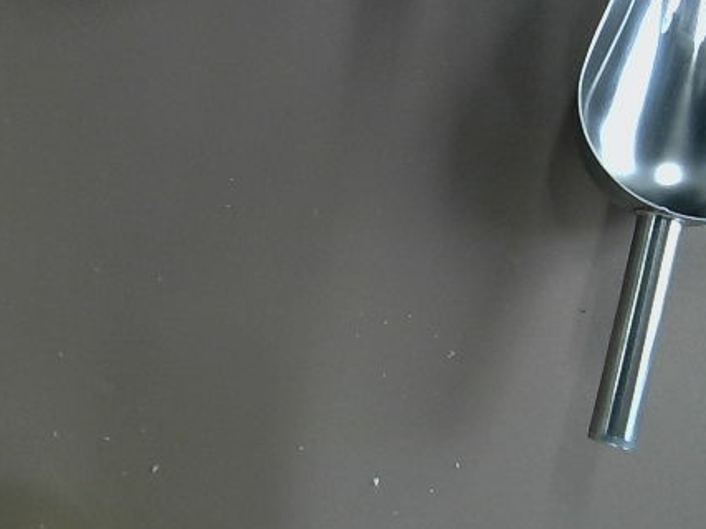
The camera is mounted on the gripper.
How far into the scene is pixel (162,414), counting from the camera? ~35.0 cm
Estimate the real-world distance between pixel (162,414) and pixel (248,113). ~13.9 cm
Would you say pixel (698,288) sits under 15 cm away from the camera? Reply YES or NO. NO
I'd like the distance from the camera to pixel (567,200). ~34.5 cm
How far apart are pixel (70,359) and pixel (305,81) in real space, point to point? ~16.1 cm
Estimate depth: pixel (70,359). ~35.0 cm
